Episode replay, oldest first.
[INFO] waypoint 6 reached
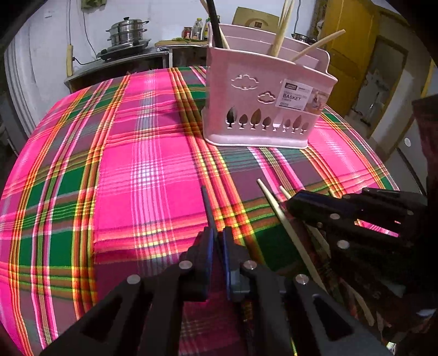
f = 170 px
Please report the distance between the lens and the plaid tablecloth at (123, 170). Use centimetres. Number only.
15.6

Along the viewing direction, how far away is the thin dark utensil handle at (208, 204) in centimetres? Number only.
14.4

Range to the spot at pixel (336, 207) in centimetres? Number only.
10.2

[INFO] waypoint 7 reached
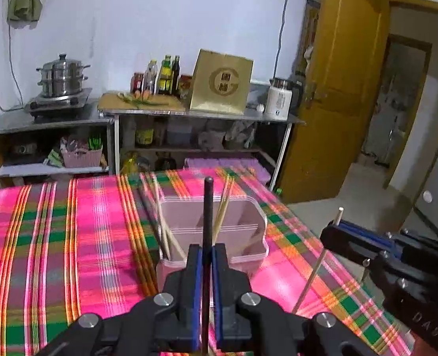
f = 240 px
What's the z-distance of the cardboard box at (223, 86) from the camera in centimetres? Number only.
118.1

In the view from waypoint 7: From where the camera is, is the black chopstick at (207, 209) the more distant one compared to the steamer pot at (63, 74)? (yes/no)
no

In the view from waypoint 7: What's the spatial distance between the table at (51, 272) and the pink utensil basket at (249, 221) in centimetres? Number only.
34.7

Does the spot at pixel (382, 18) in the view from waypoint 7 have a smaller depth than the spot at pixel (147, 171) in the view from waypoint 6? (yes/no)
no

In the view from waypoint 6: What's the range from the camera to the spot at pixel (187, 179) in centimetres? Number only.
15.7

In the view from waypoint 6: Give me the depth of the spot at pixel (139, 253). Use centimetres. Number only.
11.2

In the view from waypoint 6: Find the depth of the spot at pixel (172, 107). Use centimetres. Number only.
23.7

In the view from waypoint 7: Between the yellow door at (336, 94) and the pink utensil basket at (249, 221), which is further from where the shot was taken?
yellow door

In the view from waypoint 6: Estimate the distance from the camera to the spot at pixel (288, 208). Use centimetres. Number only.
13.7

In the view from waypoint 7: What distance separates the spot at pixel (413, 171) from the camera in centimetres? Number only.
229.0

